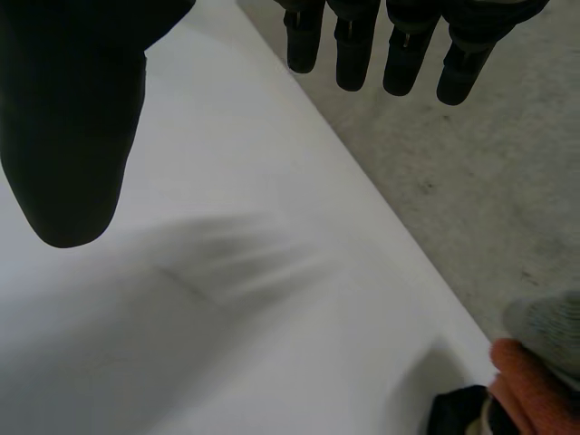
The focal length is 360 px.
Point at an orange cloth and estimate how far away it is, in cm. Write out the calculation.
Position in the image: (538, 393)
Endpoints: (506, 408), (553, 376)
Size in pixels = √((553 − 506)² + (408 − 376)²) = 57 px
Physical size ≈ 3.6 cm
Depth = focal length × physical size ÷ size in pixels = 360 × 3.6 ÷ 57 = 22.7 cm
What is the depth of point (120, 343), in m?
0.174
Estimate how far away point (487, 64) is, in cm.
56.2
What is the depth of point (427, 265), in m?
0.602
